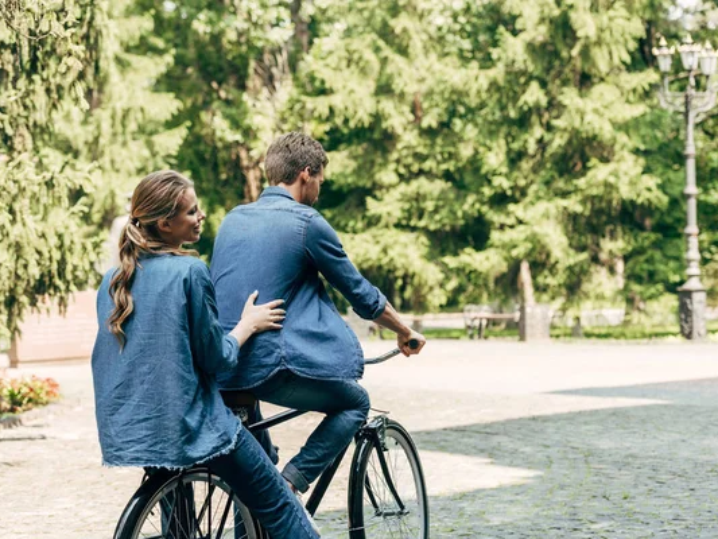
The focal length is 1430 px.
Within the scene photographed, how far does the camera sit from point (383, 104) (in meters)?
36.2

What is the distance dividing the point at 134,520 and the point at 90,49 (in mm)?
9434

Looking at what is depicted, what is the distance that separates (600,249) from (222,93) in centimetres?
1317

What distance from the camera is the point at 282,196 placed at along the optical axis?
16.6ft

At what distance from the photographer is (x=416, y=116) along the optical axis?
3727 cm

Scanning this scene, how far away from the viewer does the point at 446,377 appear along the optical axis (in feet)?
59.7

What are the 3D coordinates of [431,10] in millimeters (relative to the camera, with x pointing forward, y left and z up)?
(36297, -1852, 6601)

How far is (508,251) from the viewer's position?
3244cm

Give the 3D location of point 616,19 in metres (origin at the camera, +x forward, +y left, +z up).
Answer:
(30.84, -5.57, 5.41)

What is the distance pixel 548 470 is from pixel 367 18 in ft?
92.9

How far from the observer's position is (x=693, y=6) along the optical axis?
3365 cm

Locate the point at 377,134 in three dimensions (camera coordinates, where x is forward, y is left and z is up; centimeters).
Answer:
(3687, -49, 350)

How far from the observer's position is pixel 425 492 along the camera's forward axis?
5.79 metres

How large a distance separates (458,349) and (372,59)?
43.5 ft

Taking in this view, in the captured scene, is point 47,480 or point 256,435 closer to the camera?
point 256,435

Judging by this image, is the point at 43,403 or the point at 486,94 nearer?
the point at 43,403

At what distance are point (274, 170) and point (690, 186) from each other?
22.4m

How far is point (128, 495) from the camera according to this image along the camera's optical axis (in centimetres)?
868

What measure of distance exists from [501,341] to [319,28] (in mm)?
17037

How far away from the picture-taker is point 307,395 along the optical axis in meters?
4.95

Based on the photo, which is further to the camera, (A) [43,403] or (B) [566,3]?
(B) [566,3]

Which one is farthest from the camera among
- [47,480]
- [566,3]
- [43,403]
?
[566,3]

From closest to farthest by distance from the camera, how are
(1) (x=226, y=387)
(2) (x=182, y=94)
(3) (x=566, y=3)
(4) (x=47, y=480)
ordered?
(1) (x=226, y=387) < (4) (x=47, y=480) < (3) (x=566, y=3) < (2) (x=182, y=94)
